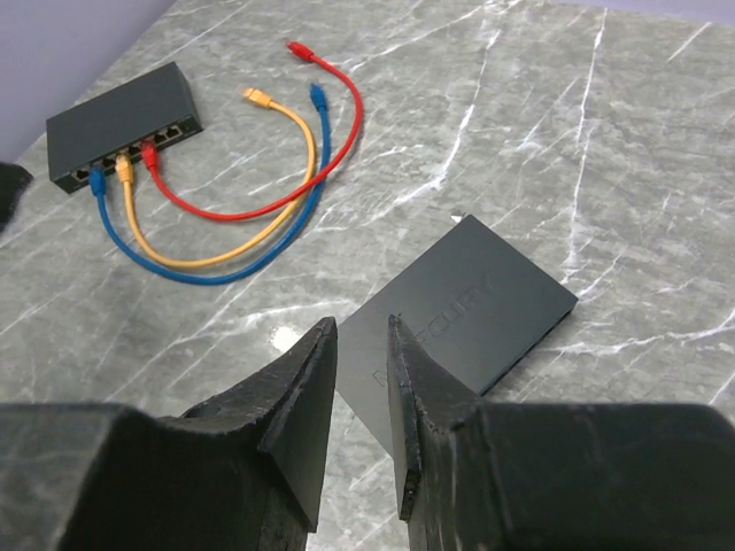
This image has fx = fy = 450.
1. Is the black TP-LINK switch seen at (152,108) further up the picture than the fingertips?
Yes.
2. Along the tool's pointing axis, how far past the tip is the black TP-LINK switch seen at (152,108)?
0.355 m.
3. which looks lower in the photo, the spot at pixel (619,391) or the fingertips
The spot at pixel (619,391).
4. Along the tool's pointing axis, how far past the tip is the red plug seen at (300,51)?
0.421 m.
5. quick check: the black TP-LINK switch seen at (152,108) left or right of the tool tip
Left.
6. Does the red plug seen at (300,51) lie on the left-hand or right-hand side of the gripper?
Left.
